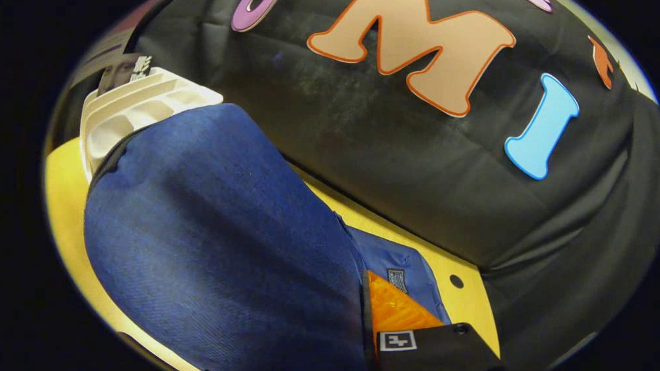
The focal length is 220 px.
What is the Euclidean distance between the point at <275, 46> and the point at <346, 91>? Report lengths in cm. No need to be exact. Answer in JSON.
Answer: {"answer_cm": 21}
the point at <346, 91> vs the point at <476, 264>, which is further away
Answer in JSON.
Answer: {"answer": "point at <476, 264>"}
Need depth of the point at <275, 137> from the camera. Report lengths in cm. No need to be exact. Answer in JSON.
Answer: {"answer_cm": 47}
